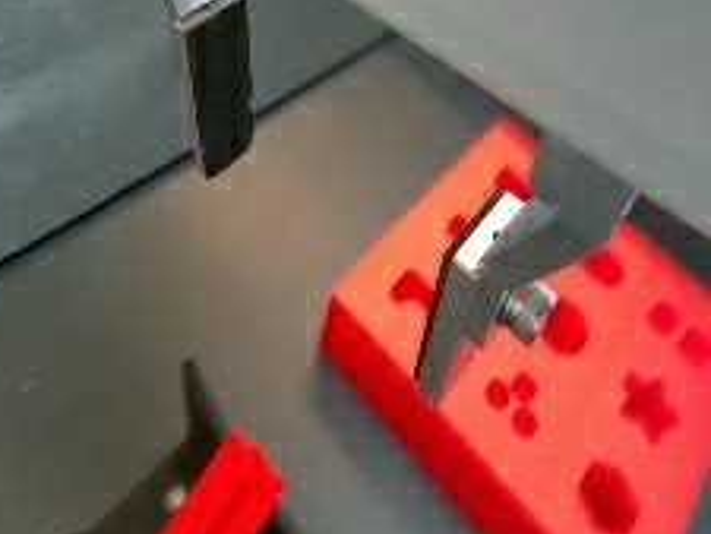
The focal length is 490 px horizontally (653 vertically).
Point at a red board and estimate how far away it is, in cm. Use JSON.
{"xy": [579, 456], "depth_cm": 30.1}
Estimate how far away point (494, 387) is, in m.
0.320
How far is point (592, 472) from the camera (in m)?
0.308
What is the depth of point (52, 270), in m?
0.362
